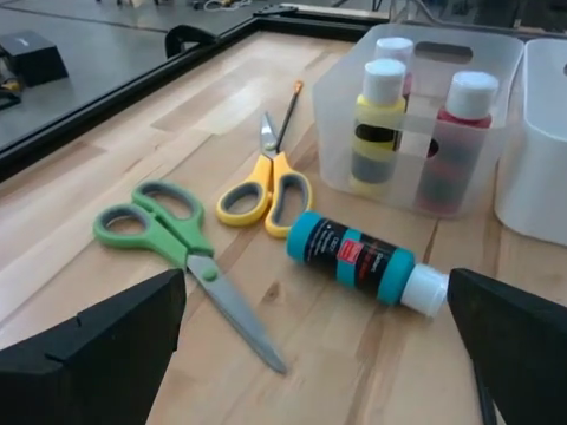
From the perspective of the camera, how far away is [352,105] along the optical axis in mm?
272

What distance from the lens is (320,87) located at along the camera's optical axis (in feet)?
0.967

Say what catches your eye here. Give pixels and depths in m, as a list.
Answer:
- teal bottle (362, 255): 0.228 m

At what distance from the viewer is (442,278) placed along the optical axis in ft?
0.708

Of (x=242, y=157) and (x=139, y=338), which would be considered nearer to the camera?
(x=139, y=338)

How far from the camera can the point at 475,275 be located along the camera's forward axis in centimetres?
9.9

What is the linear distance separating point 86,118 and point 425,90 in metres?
0.381

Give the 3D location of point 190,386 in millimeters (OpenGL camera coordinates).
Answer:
(-50, -94, -205)

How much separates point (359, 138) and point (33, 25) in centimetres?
494.8

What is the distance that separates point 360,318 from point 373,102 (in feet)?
0.474

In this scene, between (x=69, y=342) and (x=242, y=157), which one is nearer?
(x=69, y=342)

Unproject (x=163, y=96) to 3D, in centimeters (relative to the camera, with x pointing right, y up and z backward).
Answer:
(-15.0, 14.6, -48.1)

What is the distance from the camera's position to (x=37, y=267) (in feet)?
0.891

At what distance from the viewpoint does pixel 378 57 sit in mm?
283

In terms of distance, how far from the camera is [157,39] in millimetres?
3583

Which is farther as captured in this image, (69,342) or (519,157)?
(519,157)

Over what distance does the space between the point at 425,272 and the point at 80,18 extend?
5.084m

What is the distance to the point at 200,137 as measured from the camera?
0.401m
